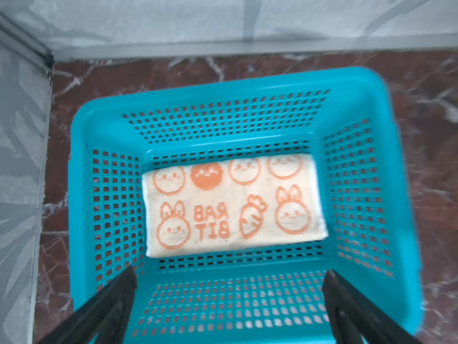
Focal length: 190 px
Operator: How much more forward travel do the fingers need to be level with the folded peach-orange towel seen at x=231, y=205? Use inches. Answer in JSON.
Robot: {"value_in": 7}
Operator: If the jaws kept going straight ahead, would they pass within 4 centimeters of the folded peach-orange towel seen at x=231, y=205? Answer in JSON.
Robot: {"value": false}
